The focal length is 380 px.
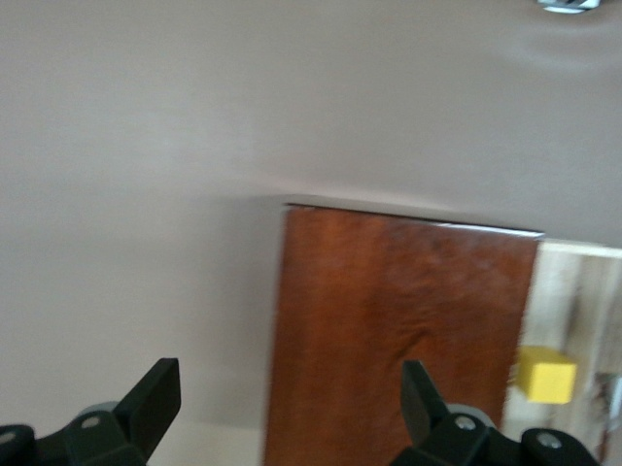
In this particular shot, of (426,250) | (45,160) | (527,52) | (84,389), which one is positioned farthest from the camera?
(84,389)

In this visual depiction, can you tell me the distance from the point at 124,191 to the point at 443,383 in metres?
0.53

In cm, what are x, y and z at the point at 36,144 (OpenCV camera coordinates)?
(-43.2, -14.5, 58.1)

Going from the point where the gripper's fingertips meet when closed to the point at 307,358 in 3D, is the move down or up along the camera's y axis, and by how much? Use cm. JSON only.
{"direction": "down", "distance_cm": 6.6}

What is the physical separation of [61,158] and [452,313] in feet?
1.99

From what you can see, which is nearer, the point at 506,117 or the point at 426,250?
the point at 426,250

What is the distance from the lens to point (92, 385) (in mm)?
636

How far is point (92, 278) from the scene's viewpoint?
60.9 cm

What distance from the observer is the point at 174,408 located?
5.83 inches

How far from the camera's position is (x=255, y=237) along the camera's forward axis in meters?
0.59

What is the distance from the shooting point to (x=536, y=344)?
607mm

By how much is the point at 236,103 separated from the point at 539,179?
1.560ft

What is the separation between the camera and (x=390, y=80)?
1.826 ft

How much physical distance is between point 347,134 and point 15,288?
1.953 feet

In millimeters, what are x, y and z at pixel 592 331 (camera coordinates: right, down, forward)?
(449, 152, 602)

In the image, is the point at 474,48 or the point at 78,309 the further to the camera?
the point at 78,309

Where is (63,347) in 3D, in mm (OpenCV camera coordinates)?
(-421, 185, 627)

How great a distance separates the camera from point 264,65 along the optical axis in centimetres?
55.7

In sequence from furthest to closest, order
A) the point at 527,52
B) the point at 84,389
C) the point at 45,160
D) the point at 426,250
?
the point at 84,389 > the point at 45,160 > the point at 527,52 > the point at 426,250

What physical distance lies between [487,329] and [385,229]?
14.9 centimetres

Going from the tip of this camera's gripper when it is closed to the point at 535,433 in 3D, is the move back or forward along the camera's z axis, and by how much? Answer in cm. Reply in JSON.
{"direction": "back", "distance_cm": 6.4}

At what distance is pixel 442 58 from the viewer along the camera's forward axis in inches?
21.68

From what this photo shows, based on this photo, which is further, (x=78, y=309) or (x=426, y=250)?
(x=78, y=309)

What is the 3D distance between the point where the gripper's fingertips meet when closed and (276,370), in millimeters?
250

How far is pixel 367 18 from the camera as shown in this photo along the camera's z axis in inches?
21.48

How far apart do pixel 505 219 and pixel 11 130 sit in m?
0.78

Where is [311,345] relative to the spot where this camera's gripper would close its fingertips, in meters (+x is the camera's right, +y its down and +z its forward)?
(0.008, 0.051, 0.230)
